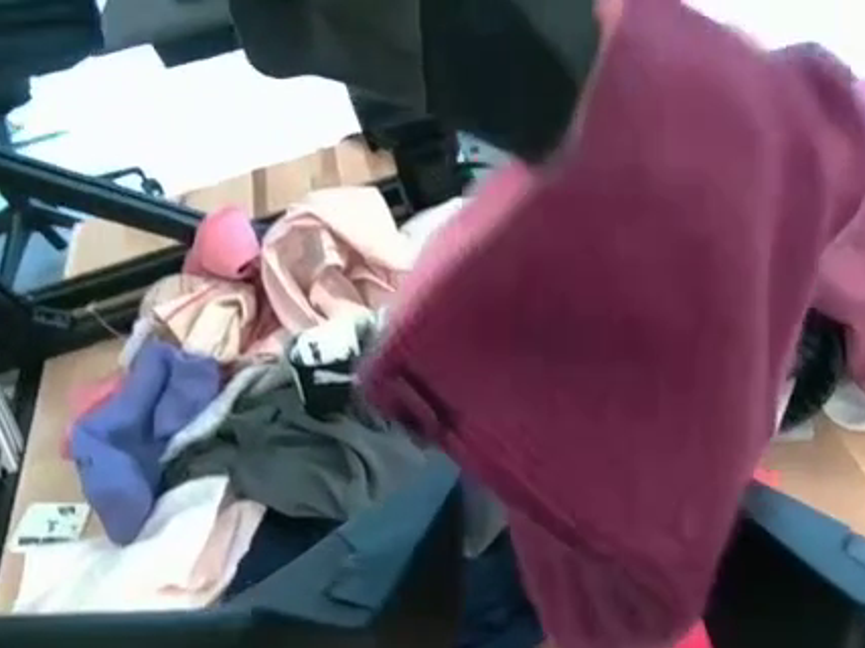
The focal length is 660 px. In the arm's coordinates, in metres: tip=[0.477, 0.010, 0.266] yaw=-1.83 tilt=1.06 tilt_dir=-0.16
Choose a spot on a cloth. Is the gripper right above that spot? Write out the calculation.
Cloth: at (167, 574)
Spot straight below the gripper: (586, 474)
Error right in the image ≈ -0.236 m
Error up in the image ≈ 0.077 m (measured in the arm's xy plane; from this camera angle, the point appears below the landing spot)
Image right, in the arm's axes = (cos(yaw), sin(yaw)) = (cos(-1.83), sin(-1.83)) = (-0.256, -0.967)
Image up, in the arm's axes = (-sin(yaw), cos(yaw)) = (0.967, -0.256)
Move = error right × image right + error up × image up = -0.236 × (-0.256, -0.967) + 0.077 × (0.967, -0.256) = (0.135, 0.208) m
Goal = tip + move = (0.477, 0.010) + (0.135, 0.208) = (0.612, 0.218) m
Length of the move = √(0.135² + 0.208²) = 0.248 m
Lined up (within 0.02 m)? 0.248 ≥ 0.02, so no
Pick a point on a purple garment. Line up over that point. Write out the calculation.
Purple garment: at (126, 432)
Spot straight below the gripper: (586, 474)
Error right in the image ≈ -0.302 m
Error up in the image ≈ 0.174 m
Image right, in the arm's axes = (cos(yaw), sin(yaw)) = (cos(-1.83), sin(-1.83)) = (-0.256, -0.967)
Image up, in the arm's axes = (-sin(yaw), cos(yaw)) = (0.967, -0.256)
Move = error right × image right + error up × image up = -0.302 × (-0.256, -0.967) + 0.174 × (0.967, -0.256) = (0.246, 0.247) m
Goal = tip + move = (0.477, 0.010) + (0.246, 0.247) = (0.723, 0.257) m
Length of the move = √(0.246² + 0.247²) = 0.349 m
Already lined up (within 0.02 m)? 0.349 ≥ 0.02, so no
